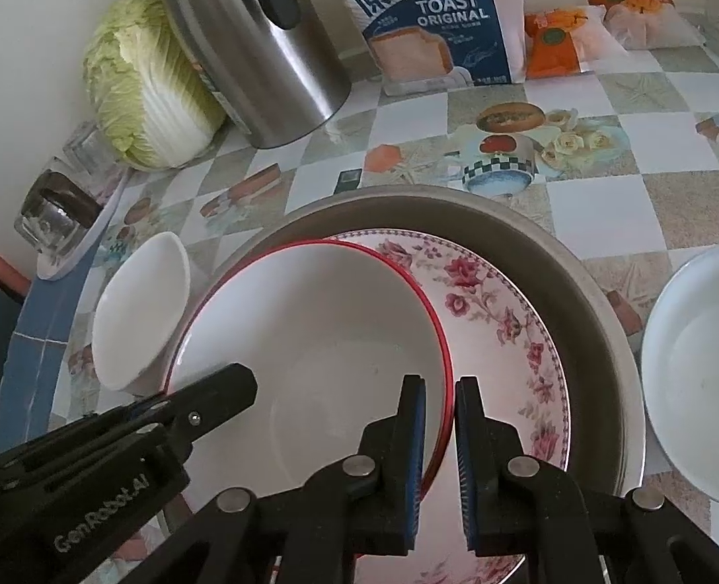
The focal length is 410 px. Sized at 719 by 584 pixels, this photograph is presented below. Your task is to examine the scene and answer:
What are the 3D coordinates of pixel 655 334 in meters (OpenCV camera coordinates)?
(0.116, 0.018, 0.129)

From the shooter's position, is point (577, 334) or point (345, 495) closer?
point (345, 495)

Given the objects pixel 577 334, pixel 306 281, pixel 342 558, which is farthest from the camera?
pixel 306 281

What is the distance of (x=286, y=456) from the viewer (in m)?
0.171

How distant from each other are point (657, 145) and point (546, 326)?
0.190 metres

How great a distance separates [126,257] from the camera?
1.361ft

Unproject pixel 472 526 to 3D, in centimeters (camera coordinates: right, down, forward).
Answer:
(2.0, 4.5, 6.7)

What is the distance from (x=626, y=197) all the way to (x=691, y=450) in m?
0.159

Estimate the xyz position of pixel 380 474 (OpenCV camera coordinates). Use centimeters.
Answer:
(0.3, 3.9, 8.1)

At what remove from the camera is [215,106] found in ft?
1.341

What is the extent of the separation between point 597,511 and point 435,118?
309mm

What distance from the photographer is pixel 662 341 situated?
13.2cm

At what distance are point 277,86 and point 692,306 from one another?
357 millimetres

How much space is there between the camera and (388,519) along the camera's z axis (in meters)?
0.070

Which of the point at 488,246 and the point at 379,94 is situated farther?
the point at 379,94

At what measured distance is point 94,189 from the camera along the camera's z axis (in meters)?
0.525

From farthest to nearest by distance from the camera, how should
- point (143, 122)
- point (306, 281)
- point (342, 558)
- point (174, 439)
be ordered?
point (143, 122) → point (306, 281) → point (174, 439) → point (342, 558)

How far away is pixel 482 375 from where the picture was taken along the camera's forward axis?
0.539ft

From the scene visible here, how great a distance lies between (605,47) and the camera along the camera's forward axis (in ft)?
0.791

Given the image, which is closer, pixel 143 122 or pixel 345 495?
pixel 345 495

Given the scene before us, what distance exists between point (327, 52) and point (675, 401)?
1.275 ft

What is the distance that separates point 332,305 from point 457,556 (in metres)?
0.117

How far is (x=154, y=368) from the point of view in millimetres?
227
